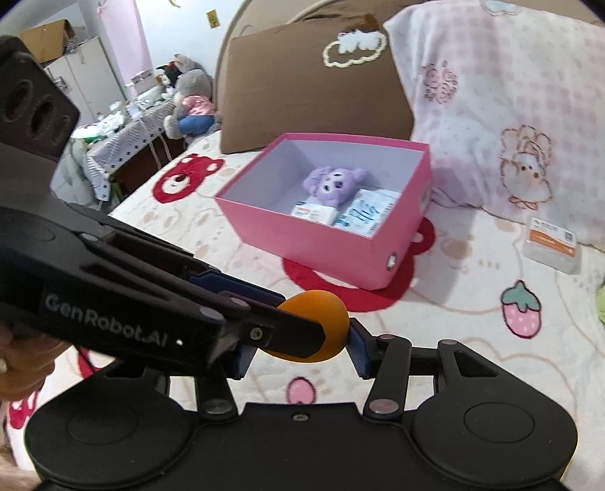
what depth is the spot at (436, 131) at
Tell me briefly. Estimated at 37.8 centimeters.
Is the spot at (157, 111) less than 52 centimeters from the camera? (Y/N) N.
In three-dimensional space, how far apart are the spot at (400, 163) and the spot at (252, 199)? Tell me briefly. Best guess: 26.7 centimeters.
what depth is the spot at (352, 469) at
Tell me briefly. I'd say 3.9 centimeters.
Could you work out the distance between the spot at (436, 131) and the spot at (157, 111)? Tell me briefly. It comes to 128.4 centimeters.
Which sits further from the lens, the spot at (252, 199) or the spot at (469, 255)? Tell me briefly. The spot at (252, 199) lies farther out.
